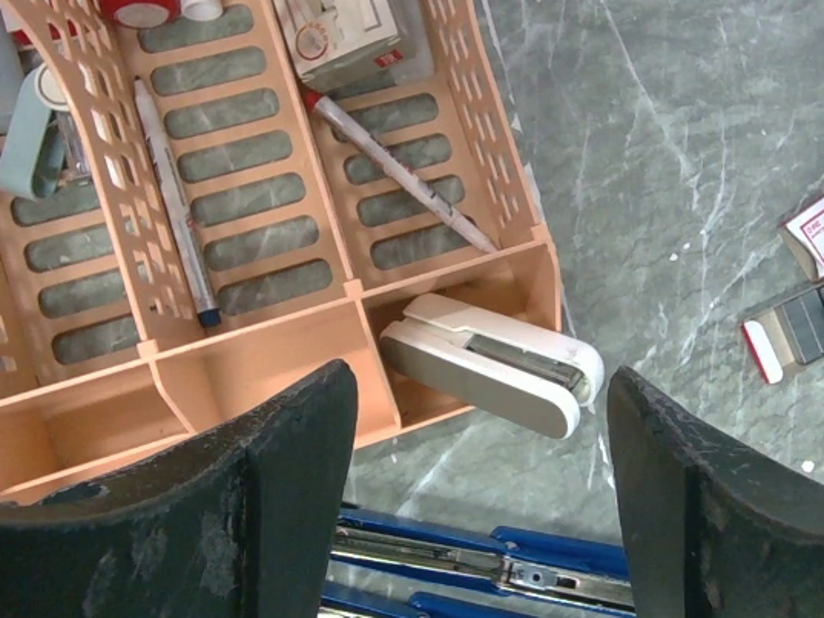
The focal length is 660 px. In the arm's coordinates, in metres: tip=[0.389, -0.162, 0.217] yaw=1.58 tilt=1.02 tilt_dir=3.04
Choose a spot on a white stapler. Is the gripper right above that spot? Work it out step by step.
White stapler: at (520, 370)
Spot straight below the gripper: (436, 378)
Error right in the image ≈ 0.034 m
Error up in the image ≈ 0.004 m
Image right, in the arm's axes = (cos(yaw), sin(yaw)) = (cos(1.58), sin(1.58)) = (-0.009, 1.000)
Image up, in the arm's axes = (-sin(yaw), cos(yaw)) = (-1.000, -0.009)
Move = error right · image right + error up · image up = 0.034 · (-0.009, 1.000) + 0.004 · (-1.000, -0.009) = (-0.004, 0.034) m
Goal = tip + move = (0.389, -0.162) + (-0.004, 0.034) = (0.385, -0.128) m
Length of the move = √((-0.004)² + 0.034²) = 0.034 m
Lined up (within 0.02 m)? 0.034 ≥ 0.02, so no
